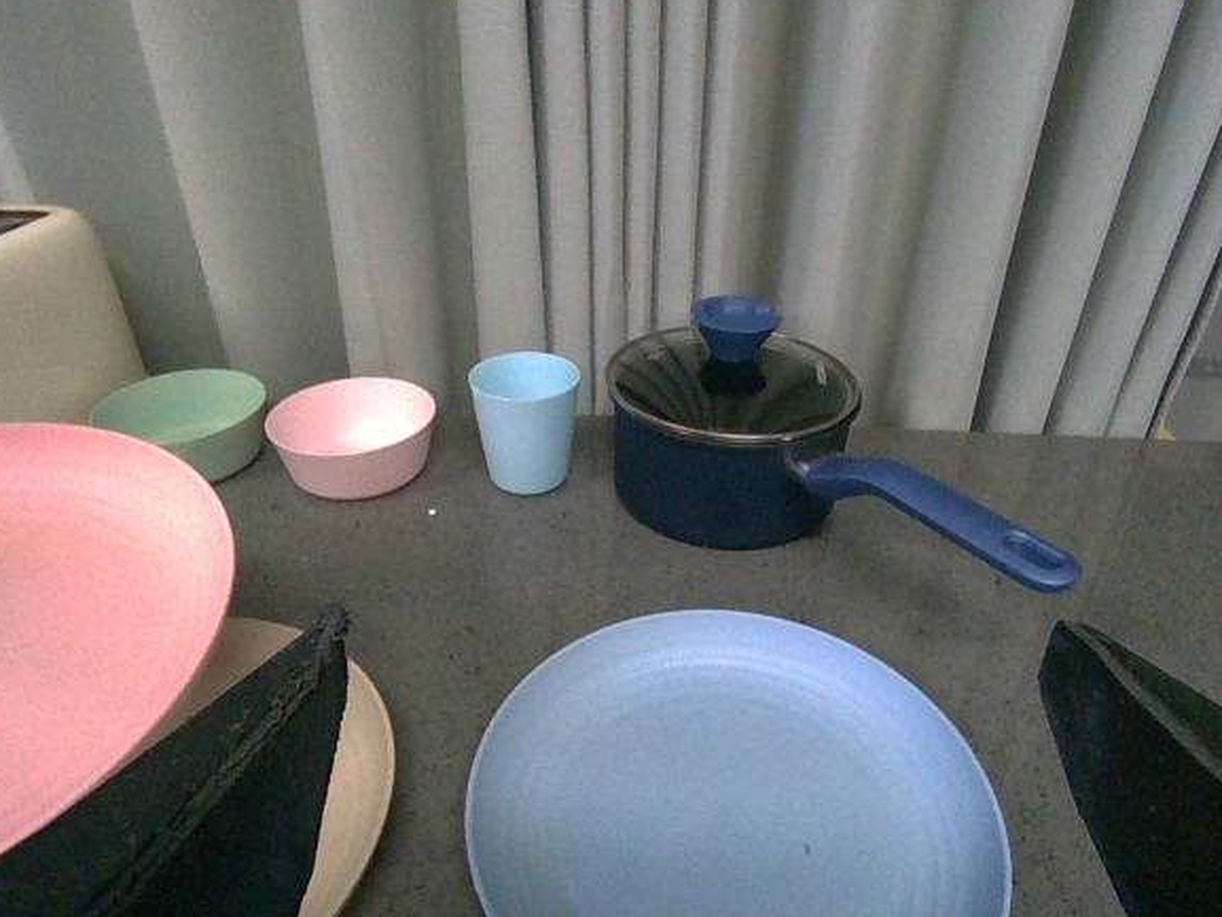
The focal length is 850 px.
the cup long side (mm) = 108
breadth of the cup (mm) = 66
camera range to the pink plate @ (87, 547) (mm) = 369
